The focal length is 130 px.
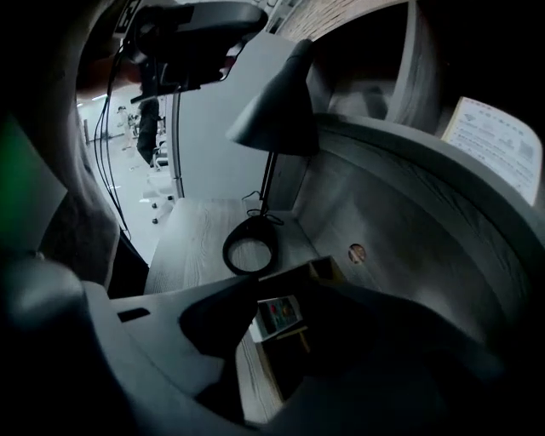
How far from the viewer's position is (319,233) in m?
0.39

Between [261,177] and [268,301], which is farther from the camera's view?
[261,177]

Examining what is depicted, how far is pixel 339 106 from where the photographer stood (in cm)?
27.6

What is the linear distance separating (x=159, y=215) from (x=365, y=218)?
164.8 centimetres

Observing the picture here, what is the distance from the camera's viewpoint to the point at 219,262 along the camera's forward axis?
0.29 m

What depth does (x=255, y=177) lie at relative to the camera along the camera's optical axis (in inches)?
30.58

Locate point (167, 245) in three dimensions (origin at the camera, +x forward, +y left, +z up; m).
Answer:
(0.279, 0.291, -0.084)

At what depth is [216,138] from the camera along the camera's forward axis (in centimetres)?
56.1

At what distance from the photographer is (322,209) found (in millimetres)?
380

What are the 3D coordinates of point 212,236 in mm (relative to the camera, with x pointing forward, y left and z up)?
(348, 184, -64)

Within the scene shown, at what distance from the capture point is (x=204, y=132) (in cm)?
52.3

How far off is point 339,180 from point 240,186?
61.9cm

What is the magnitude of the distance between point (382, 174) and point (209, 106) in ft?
2.34

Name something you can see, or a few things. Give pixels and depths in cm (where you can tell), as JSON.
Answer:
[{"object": "open wooden holder", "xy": [317, 270]}, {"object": "remote control", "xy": [279, 313], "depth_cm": 17.2}, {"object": "desk lamp", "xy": [278, 119]}, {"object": "bench", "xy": [191, 243], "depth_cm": 31.0}]

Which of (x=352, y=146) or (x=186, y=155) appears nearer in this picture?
(x=352, y=146)

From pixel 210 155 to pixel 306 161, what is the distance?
507 mm

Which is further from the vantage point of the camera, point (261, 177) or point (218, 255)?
point (261, 177)

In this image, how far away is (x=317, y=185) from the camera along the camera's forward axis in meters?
0.40
